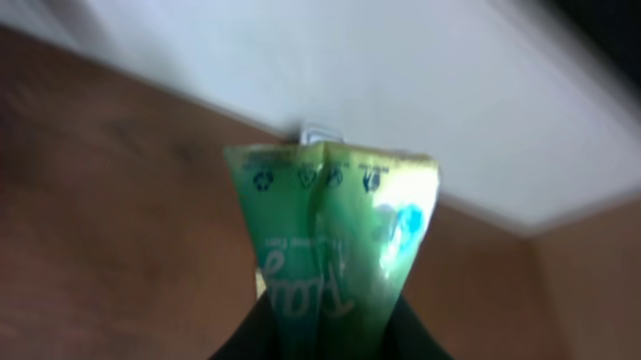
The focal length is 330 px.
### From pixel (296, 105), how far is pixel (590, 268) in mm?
Roughly 882 millimetres.

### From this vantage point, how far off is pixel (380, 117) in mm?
Roughly 535 millimetres.

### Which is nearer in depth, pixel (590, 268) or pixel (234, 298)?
Pixel (234, 298).

